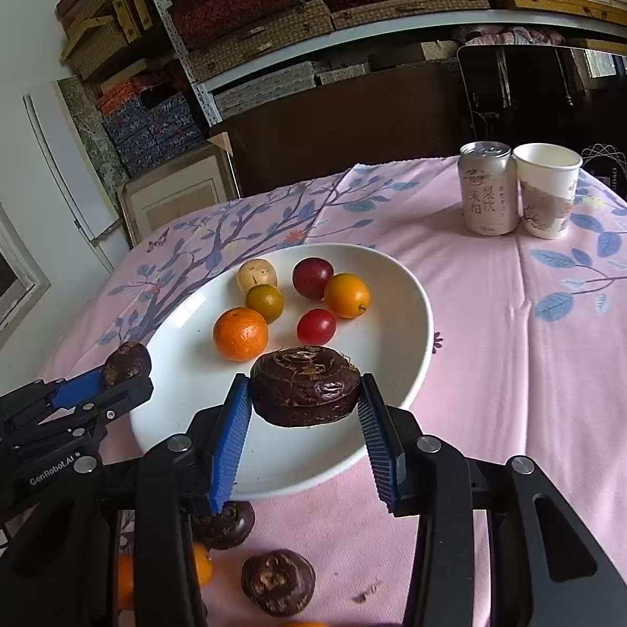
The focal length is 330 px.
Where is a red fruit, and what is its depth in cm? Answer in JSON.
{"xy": [310, 275], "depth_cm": 29.1}
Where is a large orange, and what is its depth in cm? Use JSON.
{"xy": [240, 332], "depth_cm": 25.5}
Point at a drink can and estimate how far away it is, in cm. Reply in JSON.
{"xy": [486, 168], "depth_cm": 25.7}
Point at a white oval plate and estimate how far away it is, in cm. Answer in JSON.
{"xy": [389, 342], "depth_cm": 23.8}
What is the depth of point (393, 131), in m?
0.948
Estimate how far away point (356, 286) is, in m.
0.260
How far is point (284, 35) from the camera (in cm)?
81.2
